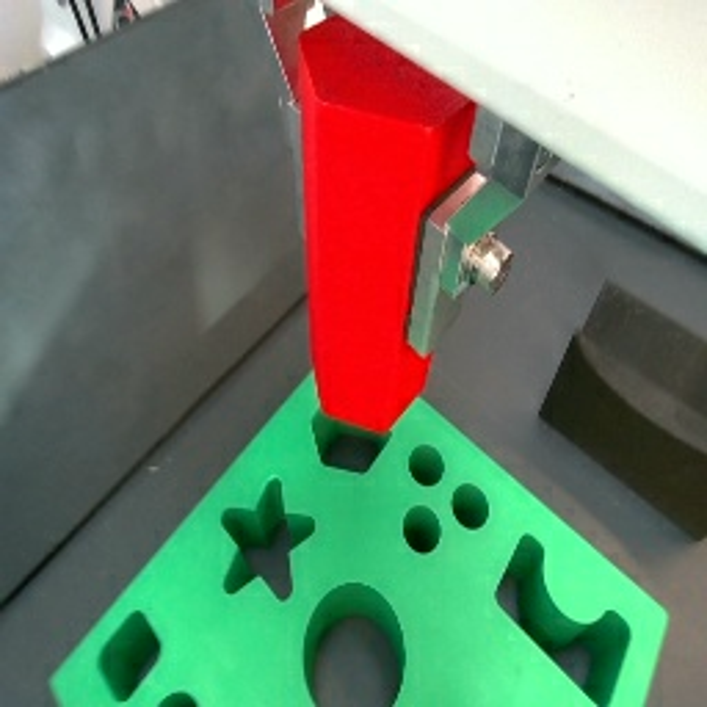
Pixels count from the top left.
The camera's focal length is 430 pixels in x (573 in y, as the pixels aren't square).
Is the spot at (625,454) or is the spot at (476,357) the farther one from the camera? Answer in a sentence.
The spot at (476,357) is further.
depth from camera for the spot at (376,526)
Tell me briefly.
255 mm.
Please estimate how far the spot at (476,357) lies from the spot at (67,354). Answer in a sentence.
It's about 318 mm.
